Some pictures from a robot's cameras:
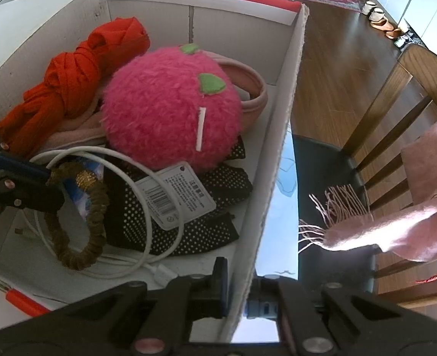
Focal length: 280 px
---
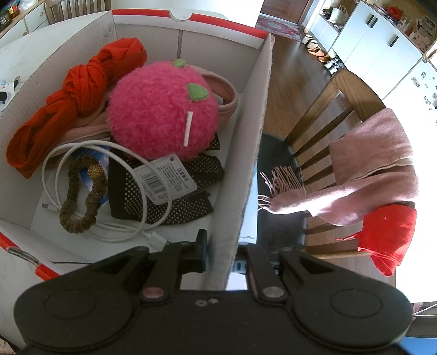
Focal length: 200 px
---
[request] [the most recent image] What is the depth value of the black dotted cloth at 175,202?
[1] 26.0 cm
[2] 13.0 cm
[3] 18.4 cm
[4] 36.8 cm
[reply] 3
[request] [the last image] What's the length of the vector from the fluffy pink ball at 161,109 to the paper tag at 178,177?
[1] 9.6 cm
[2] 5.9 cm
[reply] 2
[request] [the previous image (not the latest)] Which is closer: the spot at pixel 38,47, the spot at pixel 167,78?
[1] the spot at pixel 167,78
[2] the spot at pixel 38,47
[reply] 1
